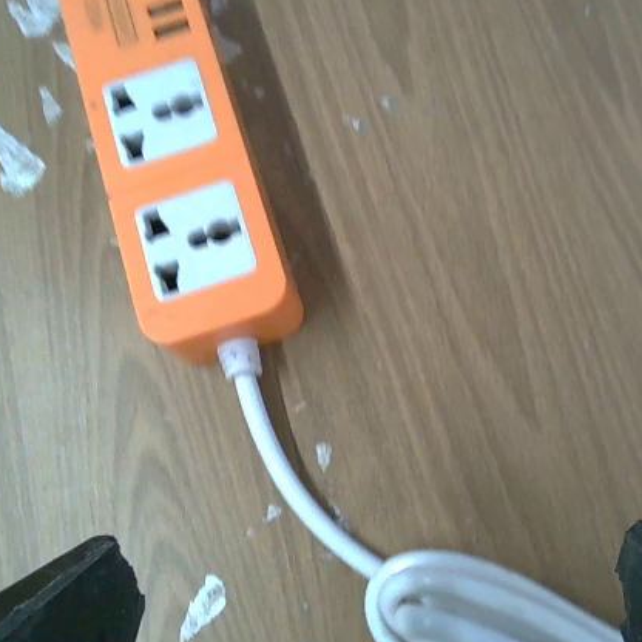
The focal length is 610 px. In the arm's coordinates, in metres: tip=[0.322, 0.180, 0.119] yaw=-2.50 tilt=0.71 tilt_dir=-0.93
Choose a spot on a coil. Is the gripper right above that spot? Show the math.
Coil: at (497, 636)
Where the gripper would land: (381, 539)
Gap right in the image ~ 0.034 m
Gap up in the image ~ -0.027 m
Image right, in the arm's axes = (cos(yaw), sin(yaw)) = (cos(-2.50), sin(-2.50)) = (-0.801, -0.598)
Image up, in the arm's axes = (-sin(yaw), cos(yaw)) = (0.598, -0.801)
Move = gap right * image right + gap up * image up = 0.034 * (-0.801, -0.598) + (-0.027) * (0.598, -0.801) = (-0.043, 0.001) m
Target = tip + move = (0.322, 0.180) + (-0.043, 0.001) = (0.279, 0.181) m
Distance to move = sqrt((-0.043)**2 + 0.001**2) = 0.043 m
Lined up (within 0.02 m)? 0.043 >= 0.02, so no
